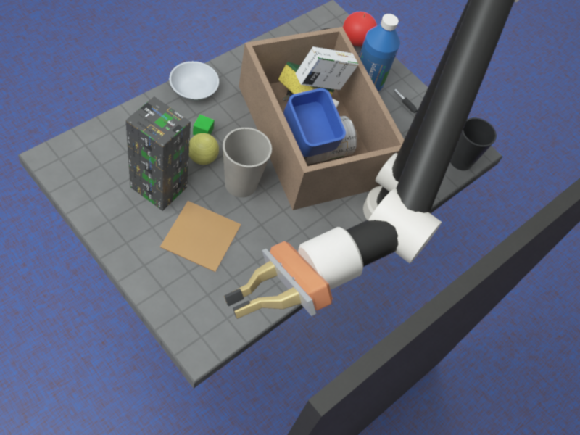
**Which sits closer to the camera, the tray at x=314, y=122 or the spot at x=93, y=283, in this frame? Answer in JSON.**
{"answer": "tray at x=314, y=122"}

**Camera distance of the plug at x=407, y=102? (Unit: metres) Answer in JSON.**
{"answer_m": 1.4}

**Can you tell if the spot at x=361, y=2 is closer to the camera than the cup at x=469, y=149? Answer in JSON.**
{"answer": false}

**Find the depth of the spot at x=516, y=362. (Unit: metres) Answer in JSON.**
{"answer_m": 2.1}

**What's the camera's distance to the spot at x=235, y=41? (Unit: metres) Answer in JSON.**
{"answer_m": 2.6}

